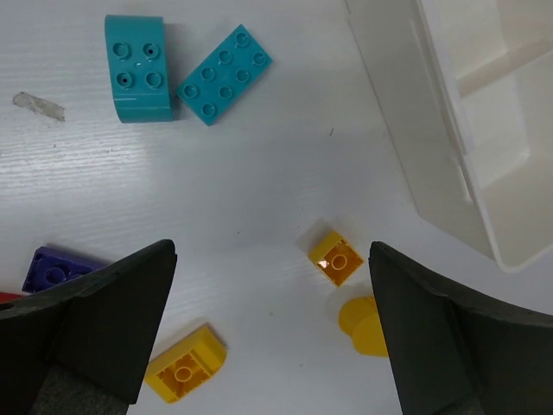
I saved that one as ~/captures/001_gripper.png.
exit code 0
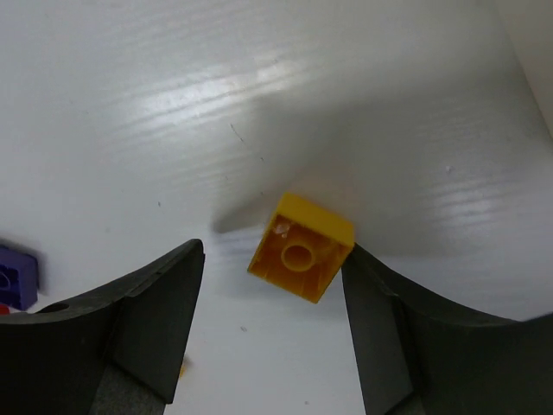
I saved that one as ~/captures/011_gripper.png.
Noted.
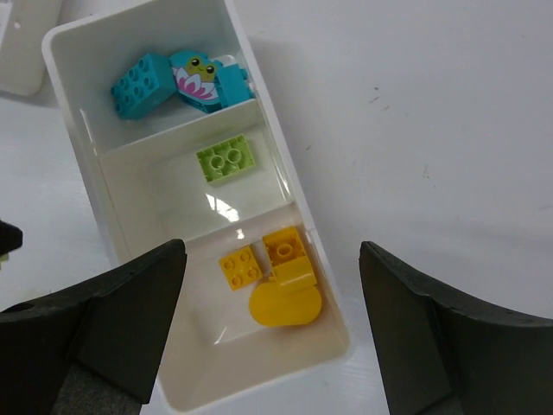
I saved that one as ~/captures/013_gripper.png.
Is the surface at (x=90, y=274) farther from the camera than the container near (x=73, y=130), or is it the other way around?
surface at (x=90, y=274)
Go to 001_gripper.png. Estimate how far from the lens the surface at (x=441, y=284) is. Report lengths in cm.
9.3
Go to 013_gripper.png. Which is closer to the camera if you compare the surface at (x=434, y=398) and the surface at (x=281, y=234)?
surface at (x=434, y=398)
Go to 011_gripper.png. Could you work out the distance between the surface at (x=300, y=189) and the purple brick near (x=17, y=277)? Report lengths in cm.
15.8
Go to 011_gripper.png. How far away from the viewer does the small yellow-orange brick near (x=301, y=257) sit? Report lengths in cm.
13.2
